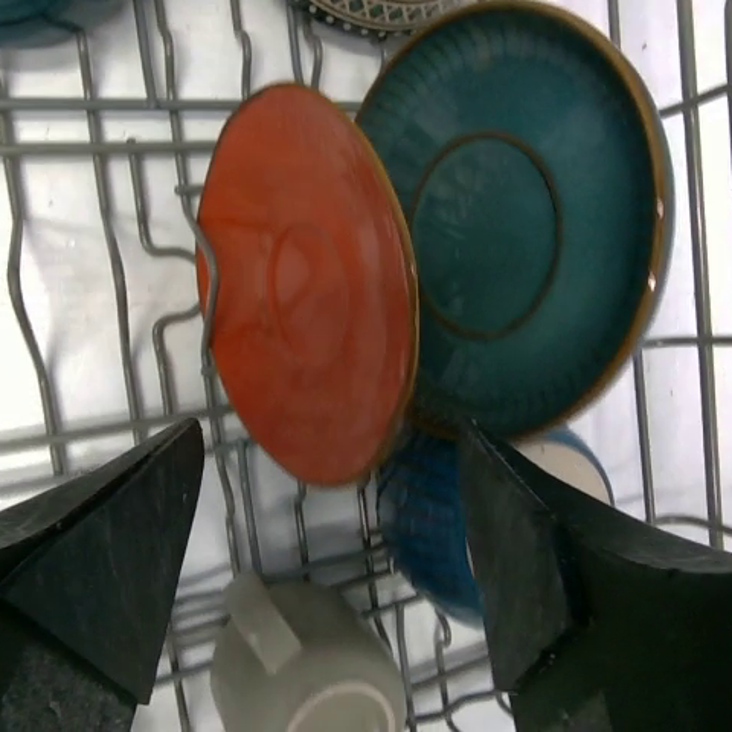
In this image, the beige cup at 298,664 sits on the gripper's left.
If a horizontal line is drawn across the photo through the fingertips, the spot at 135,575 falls below it.
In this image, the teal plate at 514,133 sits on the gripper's right.
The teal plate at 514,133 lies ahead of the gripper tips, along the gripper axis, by 0.091 meters.
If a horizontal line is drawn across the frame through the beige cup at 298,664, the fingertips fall above it.
